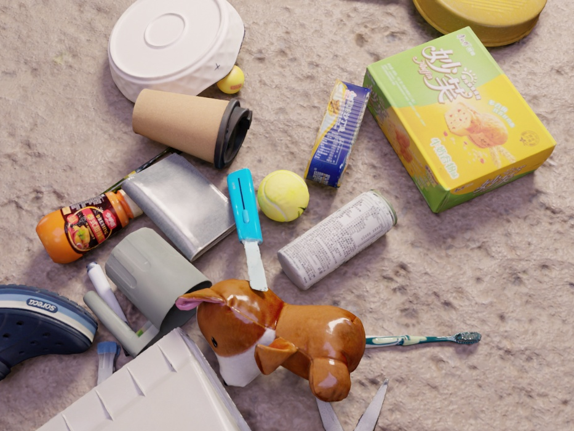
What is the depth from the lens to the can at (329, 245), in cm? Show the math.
Edges: (285, 274), (388, 203)
Real size parallel to the image plane ≈ 15.3 cm
Apparent size = √((388 − 285)² + (274 − 203)²) = 125 px
Focal length ≈ 560 px
Depth = focal length × real size ÷ apparent size = 560 × 15.3 ÷ 125 = 68.5 cm
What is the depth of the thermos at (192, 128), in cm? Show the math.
Edges: (138, 95), (243, 141)
Real size parallel to the image plane ≈ 15.1 cm
Apparent size = √((243 − 138)² + (141 − 95)²) = 115 px
Depth = focal length × real size ÷ apparent size = 560 × 15.1 ÷ 115 = 73.5 cm
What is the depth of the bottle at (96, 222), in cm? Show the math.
Edges: (45, 248), (126, 193)
Real size parallel to the image plane ≈ 12.5 cm
Apparent size = √((126 − 45)² + (248 − 193)²) = 98 px
Depth = focal length × real size ÷ apparent size = 560 × 12.5 ÷ 98 = 71.4 cm
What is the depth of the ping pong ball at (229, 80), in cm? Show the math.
Edges: (241, 70), (221, 91)
Real size parallel to the image plane ≈ 4.2 cm
Apparent size = √((241 − 221)² + (91 − 70)²) = 29 px
Depth = focal length × real size ÷ apparent size = 560 × 4.2 ÷ 29 = 81.1 cm
